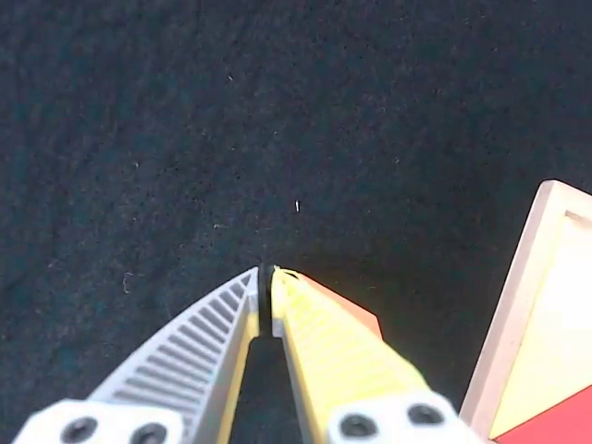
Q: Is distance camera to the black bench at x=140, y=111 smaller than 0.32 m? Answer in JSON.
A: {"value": true}
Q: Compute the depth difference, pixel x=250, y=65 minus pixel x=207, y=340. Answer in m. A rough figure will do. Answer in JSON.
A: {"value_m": 0.07}
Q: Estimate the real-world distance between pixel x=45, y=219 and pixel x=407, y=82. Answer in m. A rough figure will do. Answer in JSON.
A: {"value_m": 0.15}
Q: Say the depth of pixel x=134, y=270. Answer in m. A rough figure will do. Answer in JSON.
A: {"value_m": 0.16}
